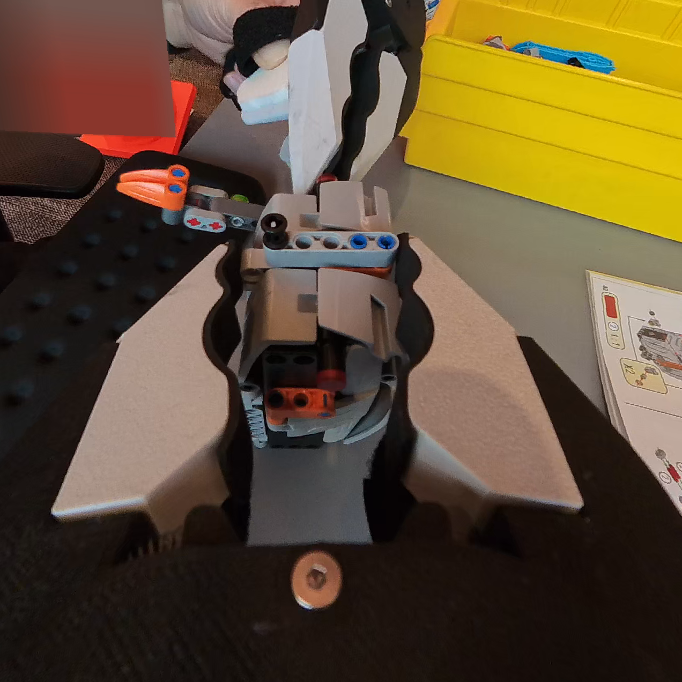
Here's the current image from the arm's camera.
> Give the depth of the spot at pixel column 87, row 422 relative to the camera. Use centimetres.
7.5
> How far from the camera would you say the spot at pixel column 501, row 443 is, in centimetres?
7.4
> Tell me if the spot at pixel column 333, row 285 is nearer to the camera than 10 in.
Yes.
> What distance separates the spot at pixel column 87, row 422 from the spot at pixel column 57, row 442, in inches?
0.2
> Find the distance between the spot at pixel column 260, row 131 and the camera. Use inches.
12.6
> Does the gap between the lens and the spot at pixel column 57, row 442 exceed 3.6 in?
No.
